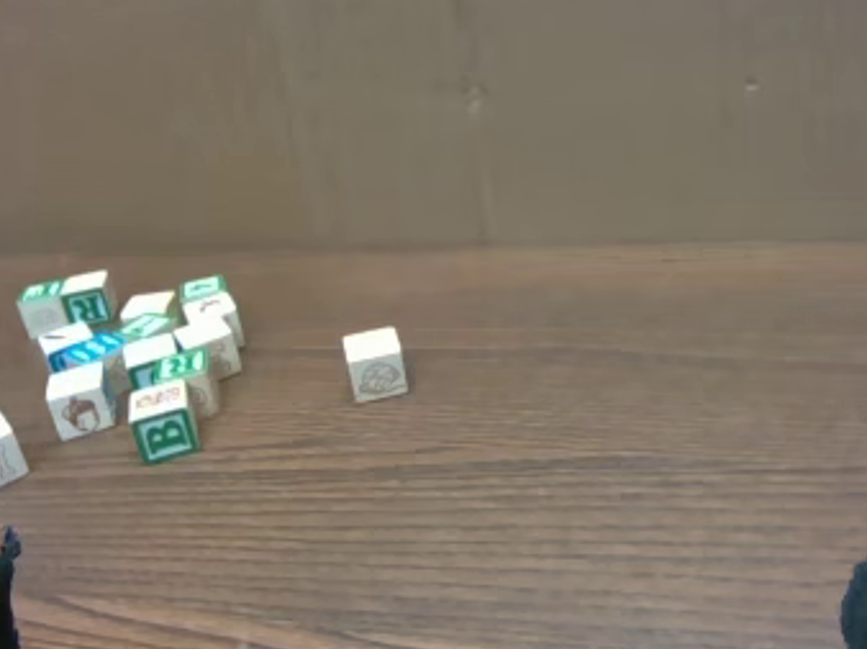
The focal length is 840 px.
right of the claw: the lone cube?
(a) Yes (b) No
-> (b)
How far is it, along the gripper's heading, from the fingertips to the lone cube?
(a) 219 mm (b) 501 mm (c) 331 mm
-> (c)
